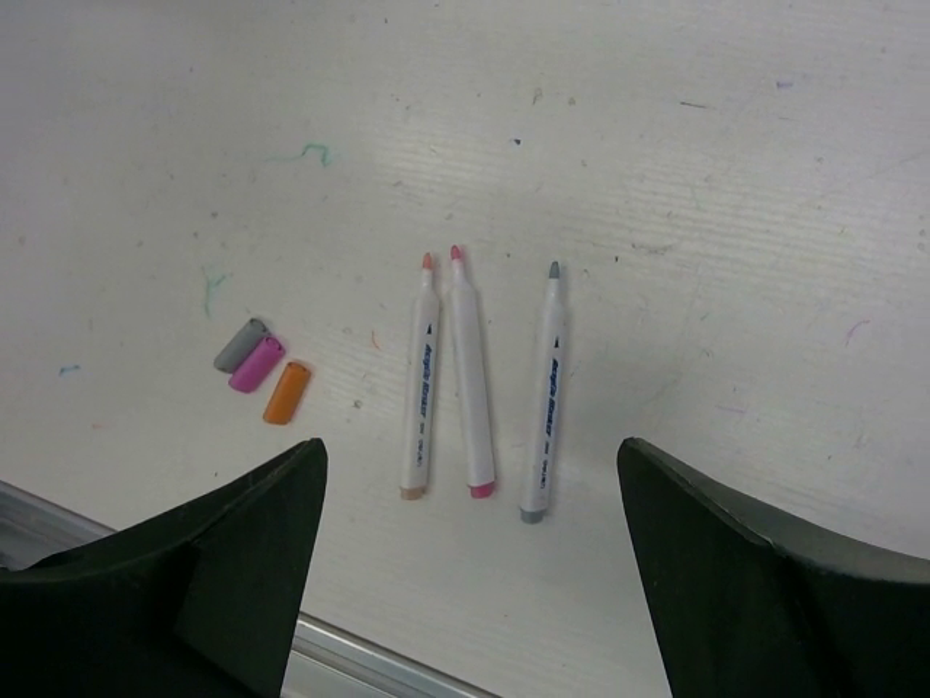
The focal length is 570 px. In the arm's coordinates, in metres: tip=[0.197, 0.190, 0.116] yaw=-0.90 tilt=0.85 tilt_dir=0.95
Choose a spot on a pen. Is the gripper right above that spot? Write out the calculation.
Pen: at (550, 342)
Going straight down, the gripper lands at: (545, 383)
Error right in the image: about 0.001 m
Error up in the image: about 0.018 m
Image right, in the arm's axes = (cos(yaw), sin(yaw)) = (cos(-0.90), sin(-0.90)) = (0.622, -0.783)
Image up, in the arm's axes = (-sin(yaw), cos(yaw)) = (0.783, 0.622)
Move = error right * image right + error up * image up = 0.001 * (0.622, -0.783) + 0.018 * (0.783, 0.622) = (0.015, 0.010) m
Goal = tip + move = (0.197, 0.190) + (0.015, 0.010) = (0.212, 0.200) m
Length of the move = sqrt(0.015^2 + 0.010^2) = 0.018 m
Lined up (within 0.02 m)? 0.018 < 0.02, so yes
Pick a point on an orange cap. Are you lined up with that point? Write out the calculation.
Orange cap: at (292, 384)
Going straight down, the gripper lands at: (545, 383)
Error right in the image: about -0.121 m
Error up in the image: about -0.003 m
Image right, in the arm's axes = (cos(yaw), sin(yaw)) = (cos(-0.90), sin(-0.90)) = (0.622, -0.783)
Image up, in the arm's axes = (-sin(yaw), cos(yaw)) = (0.783, 0.622)
Move = error right * image right + error up * image up = -0.121 * (0.622, -0.783) + (-0.003) * (0.783, 0.622) = (-0.078, 0.093) m
Goal = tip + move = (0.197, 0.190) + (-0.078, 0.093) = (0.119, 0.283) m
Length of the move = sqrt((-0.078)^2 + 0.093^2) = 0.121 m
Lined up (within 0.02 m)? 0.121 >= 0.02, so no
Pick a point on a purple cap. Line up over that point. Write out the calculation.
Purple cap: at (263, 359)
Going straight down, the gripper lands at: (545, 383)
Error right in the image: about -0.139 m
Error up in the image: about 0.008 m
Image right, in the arm's axes = (cos(yaw), sin(yaw)) = (cos(-0.90), sin(-0.90)) = (0.622, -0.783)
Image up, in the arm's axes = (-sin(yaw), cos(yaw)) = (0.783, 0.622)
Move = error right * image right + error up * image up = -0.139 * (0.622, -0.783) + 0.008 * (0.783, 0.622) = (-0.080, 0.114) m
Goal = tip + move = (0.197, 0.190) + (-0.080, 0.114) = (0.117, 0.304) m
Length of the move = sqrt((-0.080)^2 + 0.114^2) = 0.139 m
Already lined up (within 0.02 m)? 0.139 >= 0.02, so no
